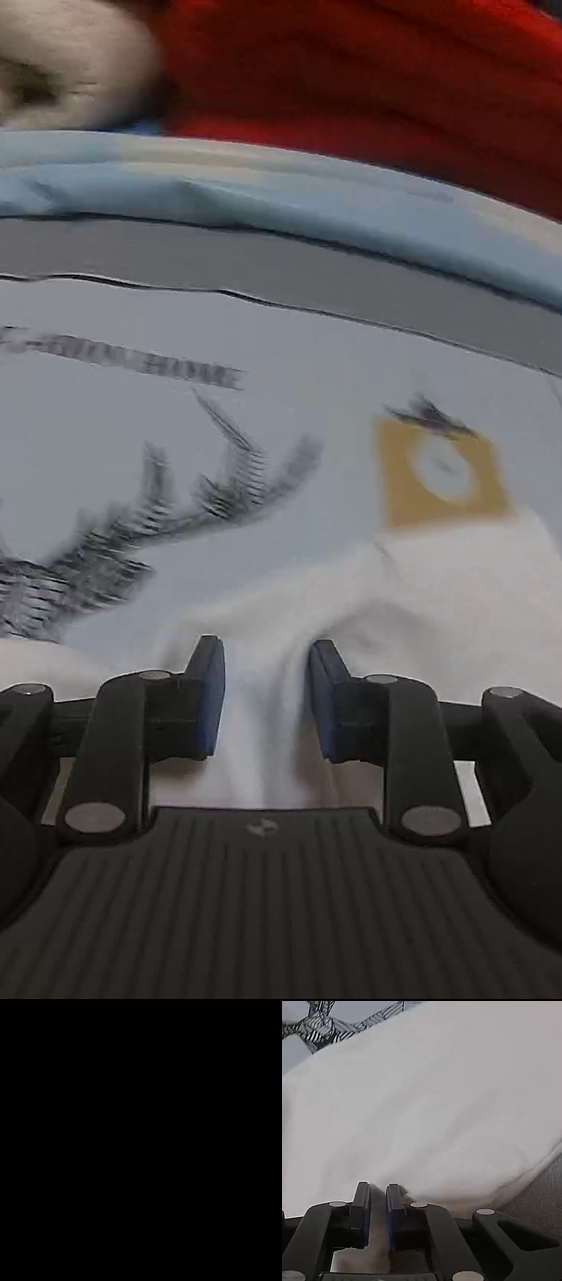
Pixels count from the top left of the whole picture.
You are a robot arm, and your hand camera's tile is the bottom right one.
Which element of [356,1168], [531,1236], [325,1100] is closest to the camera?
[531,1236]

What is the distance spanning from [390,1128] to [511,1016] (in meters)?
0.121

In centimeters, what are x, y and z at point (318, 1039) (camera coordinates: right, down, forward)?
(-7.9, -7.9, 21.8)

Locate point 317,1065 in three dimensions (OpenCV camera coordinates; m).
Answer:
(-0.076, -0.055, 0.207)

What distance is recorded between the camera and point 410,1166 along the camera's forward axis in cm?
17.0

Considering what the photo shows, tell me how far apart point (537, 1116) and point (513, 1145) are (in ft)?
0.078

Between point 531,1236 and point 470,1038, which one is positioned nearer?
point 531,1236

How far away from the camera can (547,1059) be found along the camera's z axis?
7.33 inches

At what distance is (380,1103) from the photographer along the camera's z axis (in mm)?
189

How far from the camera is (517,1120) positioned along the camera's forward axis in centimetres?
17.4

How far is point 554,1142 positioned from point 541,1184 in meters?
0.026

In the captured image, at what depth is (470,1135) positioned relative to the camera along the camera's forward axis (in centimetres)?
17.4

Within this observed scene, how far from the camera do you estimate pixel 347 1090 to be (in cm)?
19.6

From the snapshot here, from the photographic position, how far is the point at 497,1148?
0.553 feet

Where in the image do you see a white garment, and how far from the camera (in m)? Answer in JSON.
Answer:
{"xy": [443, 1074], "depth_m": 0.191}

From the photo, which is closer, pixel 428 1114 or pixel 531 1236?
pixel 531 1236

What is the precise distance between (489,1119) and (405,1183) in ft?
0.200

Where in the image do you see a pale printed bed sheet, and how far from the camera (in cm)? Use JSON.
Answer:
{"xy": [310, 1022], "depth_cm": 22.7}

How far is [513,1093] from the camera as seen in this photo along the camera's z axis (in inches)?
7.09
